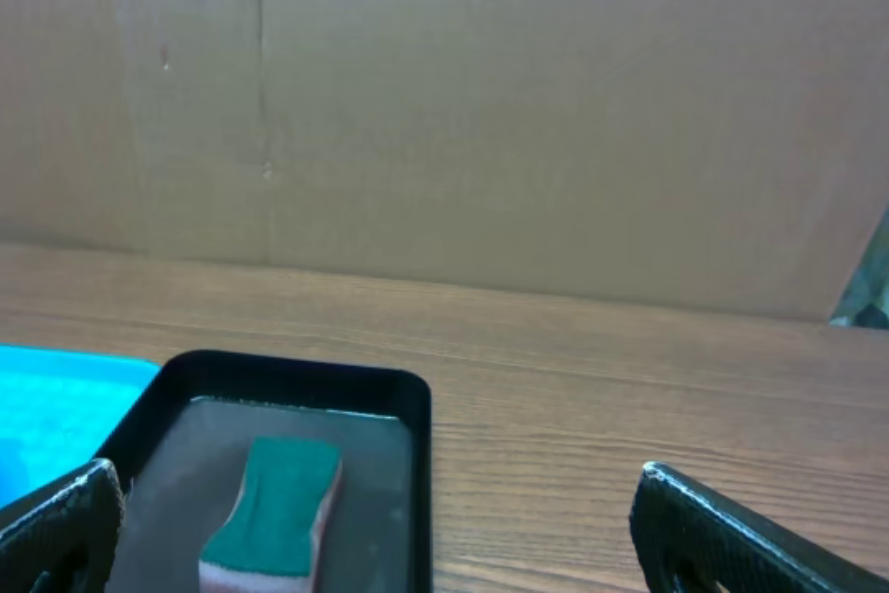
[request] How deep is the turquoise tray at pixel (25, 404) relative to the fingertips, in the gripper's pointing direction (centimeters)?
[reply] 24.0 centimeters
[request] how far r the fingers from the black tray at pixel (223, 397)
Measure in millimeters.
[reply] 327 millimeters
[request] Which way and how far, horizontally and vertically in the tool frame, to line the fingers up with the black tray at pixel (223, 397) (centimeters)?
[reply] left: 11.5 centimeters, down: 16.5 centimeters
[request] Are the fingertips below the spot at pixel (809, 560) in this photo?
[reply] no
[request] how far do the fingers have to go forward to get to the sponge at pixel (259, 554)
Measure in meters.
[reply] 0.107 meters
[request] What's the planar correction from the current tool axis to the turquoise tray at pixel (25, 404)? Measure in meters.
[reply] left: 0.252 meters, down: 0.159 meters
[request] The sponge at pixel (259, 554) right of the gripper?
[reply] no
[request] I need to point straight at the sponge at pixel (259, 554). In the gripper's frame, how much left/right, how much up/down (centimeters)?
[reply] left: 5.5 centimeters, down: 14.6 centimeters
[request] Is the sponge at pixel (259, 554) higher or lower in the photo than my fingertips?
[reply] lower
